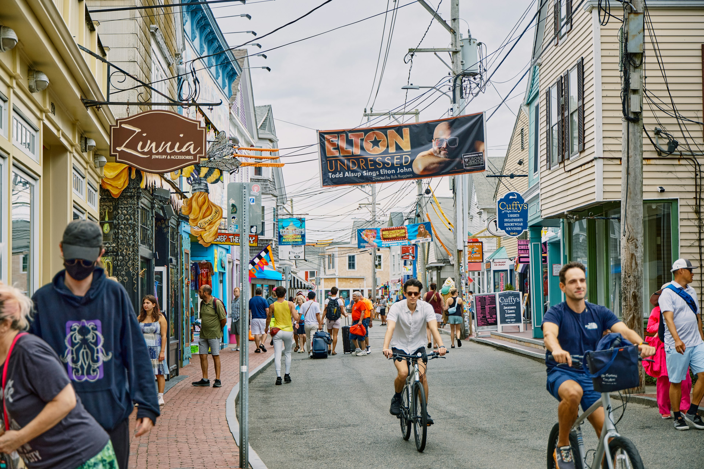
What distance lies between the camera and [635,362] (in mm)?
4613

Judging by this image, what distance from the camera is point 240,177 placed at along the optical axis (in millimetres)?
34094

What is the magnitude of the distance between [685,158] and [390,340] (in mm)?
8376

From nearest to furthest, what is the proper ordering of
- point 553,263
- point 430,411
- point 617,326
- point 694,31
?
point 617,326 < point 430,411 < point 694,31 < point 553,263

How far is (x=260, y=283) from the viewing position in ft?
130

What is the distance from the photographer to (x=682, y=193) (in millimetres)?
13469

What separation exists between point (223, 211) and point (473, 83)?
1045cm

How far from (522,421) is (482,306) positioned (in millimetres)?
14368

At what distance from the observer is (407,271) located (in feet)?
210

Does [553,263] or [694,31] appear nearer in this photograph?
[694,31]

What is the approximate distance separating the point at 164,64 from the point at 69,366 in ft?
47.8

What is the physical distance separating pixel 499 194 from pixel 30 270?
29.4 m

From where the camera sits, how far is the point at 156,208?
14.0 m

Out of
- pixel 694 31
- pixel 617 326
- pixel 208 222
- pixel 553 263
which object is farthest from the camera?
pixel 553 263

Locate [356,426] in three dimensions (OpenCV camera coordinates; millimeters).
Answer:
(56, 2484, 9227)

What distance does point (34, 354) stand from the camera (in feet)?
9.62

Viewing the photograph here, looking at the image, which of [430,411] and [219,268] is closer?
[430,411]

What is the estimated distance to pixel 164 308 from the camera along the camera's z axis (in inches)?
600

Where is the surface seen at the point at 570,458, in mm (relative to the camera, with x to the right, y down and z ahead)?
(1571, 1613, 5156)

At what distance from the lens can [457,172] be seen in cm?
1688

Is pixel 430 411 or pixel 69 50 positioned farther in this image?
pixel 430 411

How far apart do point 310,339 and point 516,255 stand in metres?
15.0

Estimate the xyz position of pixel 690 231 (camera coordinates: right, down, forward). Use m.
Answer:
(6.29, -0.05, 13.30)
